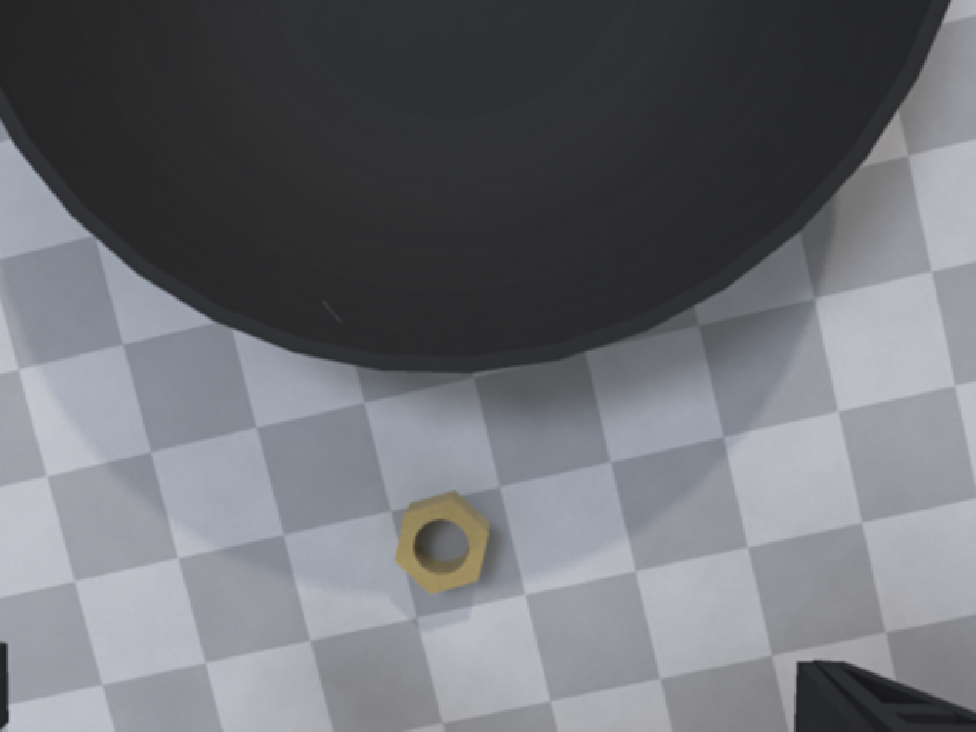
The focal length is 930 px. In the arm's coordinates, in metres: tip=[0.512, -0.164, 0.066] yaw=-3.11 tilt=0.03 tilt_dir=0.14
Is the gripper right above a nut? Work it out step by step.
Nut: pixel (429, 566)
Where the gripper would land: (447, 515)
Error right in the image ≈ -0.003 m
Error up in the image ≈ -0.010 m
Image right, in the arm's axes = (cos(yaw), sin(yaw)) = (cos(-3.11), sin(-3.11)) = (-1.000, -0.032)
Image up, in the arm's axes = (-sin(yaw), cos(yaw)) = (0.032, -1.000)
Move = error right * image right + error up * image up = -0.003 * (-1.000, -0.032) + (-0.010) * (0.032, -1.000) = (0.003, 0.010) m
Goal = tip + move = (0.512, -0.164) + (0.003, 0.010) = (0.515, -0.154) m
Distance to move = sqrt(0.003^2 + 0.010^2) = 0.010 m
Lined up (within 0.02 m)? 0.010 < 0.02, so yes
